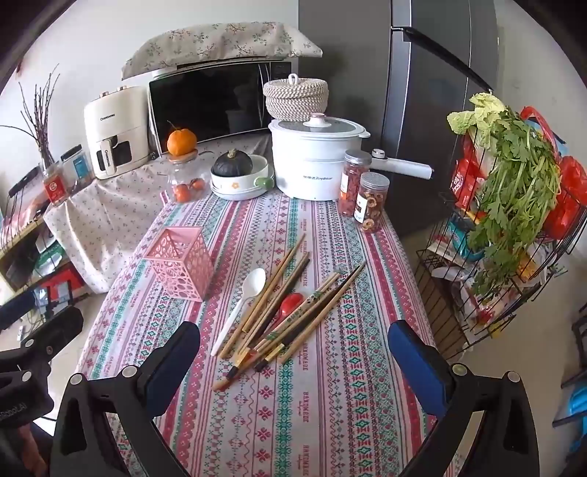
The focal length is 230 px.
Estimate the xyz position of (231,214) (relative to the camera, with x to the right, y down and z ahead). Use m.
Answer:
(-0.148, -0.103, 0.510)

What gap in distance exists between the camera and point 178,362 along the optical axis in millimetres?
78

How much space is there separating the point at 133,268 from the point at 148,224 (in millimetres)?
398

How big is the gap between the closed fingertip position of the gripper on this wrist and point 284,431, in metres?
0.180

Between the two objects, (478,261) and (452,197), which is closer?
(478,261)

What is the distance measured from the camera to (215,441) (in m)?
0.187

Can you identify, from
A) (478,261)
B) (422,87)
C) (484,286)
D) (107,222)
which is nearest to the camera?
(484,286)

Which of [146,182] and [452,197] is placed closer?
[452,197]

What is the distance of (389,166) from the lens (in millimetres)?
507

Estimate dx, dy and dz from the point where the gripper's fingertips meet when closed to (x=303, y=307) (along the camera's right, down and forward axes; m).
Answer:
(0.011, 0.036, 0.199)

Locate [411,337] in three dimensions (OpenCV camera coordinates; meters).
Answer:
(0.052, 0.035, 0.087)

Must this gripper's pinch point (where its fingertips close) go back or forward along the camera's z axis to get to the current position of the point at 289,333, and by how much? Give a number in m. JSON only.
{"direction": "forward", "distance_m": 0.173}

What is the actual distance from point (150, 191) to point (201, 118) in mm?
298

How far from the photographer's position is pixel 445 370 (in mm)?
64

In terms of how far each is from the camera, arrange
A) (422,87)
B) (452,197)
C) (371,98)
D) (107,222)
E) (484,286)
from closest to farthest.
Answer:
(484,286)
(452,197)
(422,87)
(371,98)
(107,222)

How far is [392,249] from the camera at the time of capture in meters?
0.427

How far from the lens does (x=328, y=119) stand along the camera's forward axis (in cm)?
52.4

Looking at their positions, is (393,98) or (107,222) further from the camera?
(107,222)

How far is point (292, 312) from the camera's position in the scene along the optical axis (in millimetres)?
320

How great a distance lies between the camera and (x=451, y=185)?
39.6 cm

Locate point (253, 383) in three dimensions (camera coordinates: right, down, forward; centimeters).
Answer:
(-5.3, 15.9, 25.2)

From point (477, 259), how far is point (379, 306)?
0.274 m

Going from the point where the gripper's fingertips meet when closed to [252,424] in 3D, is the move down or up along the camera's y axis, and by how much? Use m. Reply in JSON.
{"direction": "down", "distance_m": 0.160}

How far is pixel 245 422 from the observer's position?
0.212 metres

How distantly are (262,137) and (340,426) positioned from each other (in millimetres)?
812

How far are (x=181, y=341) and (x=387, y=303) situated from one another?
1.059 ft

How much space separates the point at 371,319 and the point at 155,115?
2.381 feet
